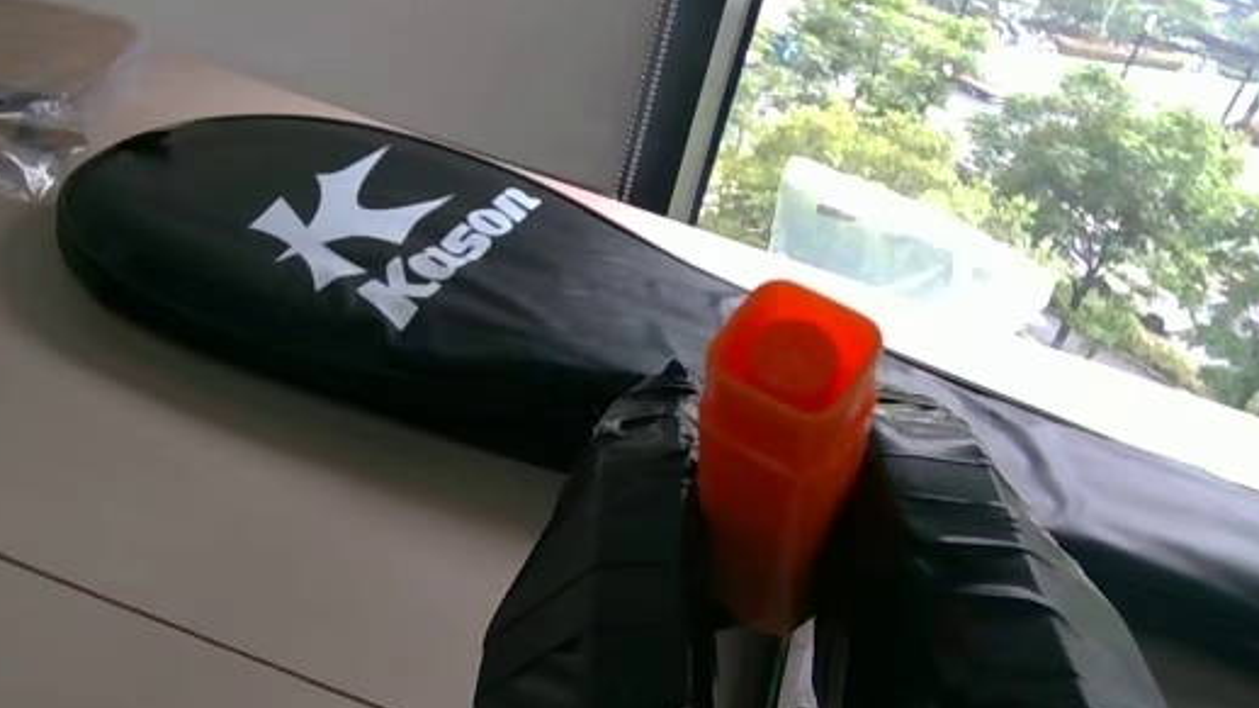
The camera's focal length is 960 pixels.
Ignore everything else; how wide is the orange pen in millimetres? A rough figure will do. 12
